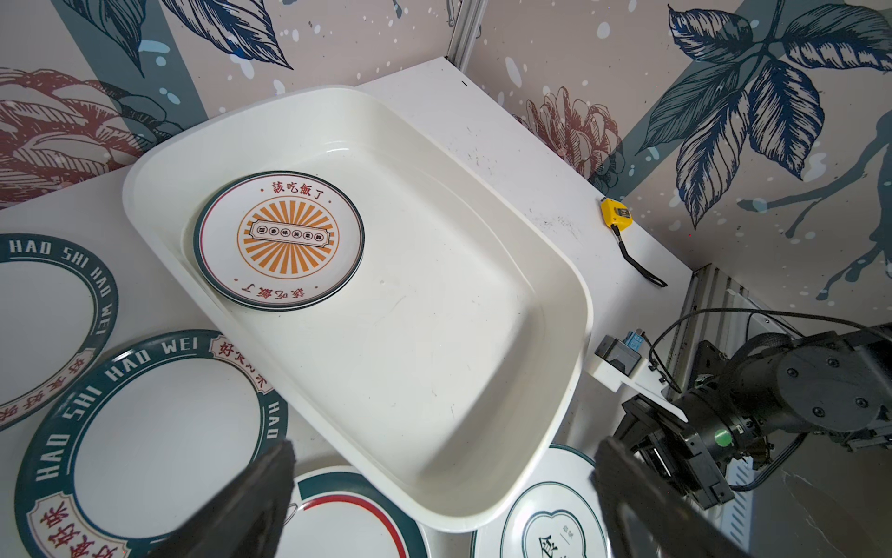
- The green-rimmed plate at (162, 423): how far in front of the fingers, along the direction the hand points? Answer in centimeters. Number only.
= 13.1
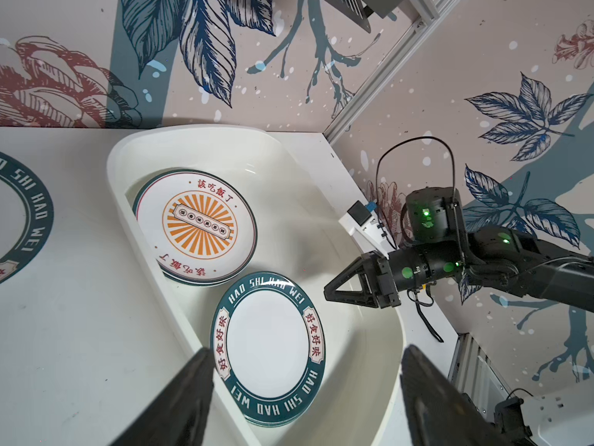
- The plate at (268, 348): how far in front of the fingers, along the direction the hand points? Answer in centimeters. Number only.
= 19.2
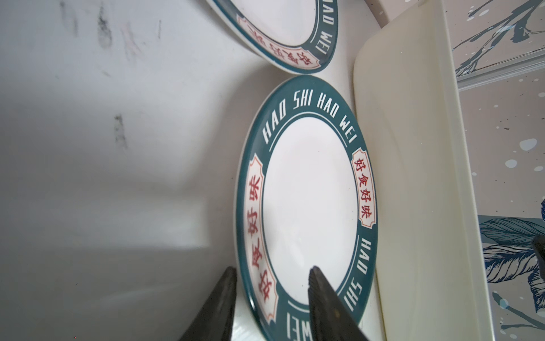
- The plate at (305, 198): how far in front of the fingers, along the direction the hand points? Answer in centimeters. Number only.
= 5.7
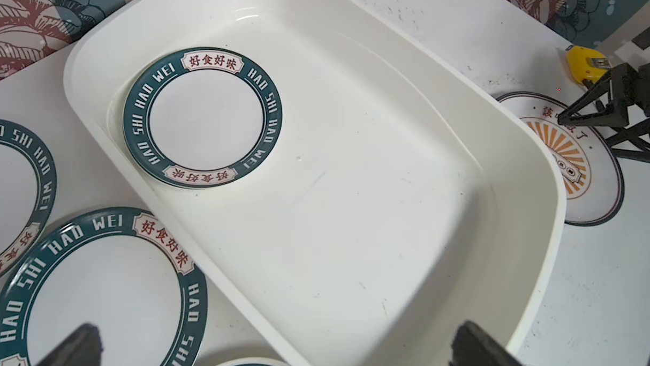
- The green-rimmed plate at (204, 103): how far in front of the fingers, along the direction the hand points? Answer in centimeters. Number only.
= 34.4
